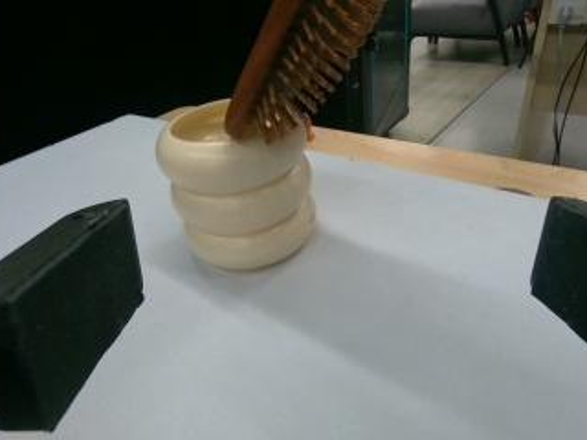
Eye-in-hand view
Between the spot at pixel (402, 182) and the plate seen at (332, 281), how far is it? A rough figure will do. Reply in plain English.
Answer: The camera can't see the plate from here.
Any holder in view?
Answer: yes
How far away does the spot at pixel (457, 270) sit from the point where this was shot? A rough figure will do. Reply in plain English.
Answer: The z-distance from the camera to the spot at pixel (457, 270) is 26 cm.
Along the viewing direction, how far away is the hairbrush? A rough figure will do. Reply in plain English.
Answer: Relative to the camera, the hairbrush sits at a depth of 19 cm.
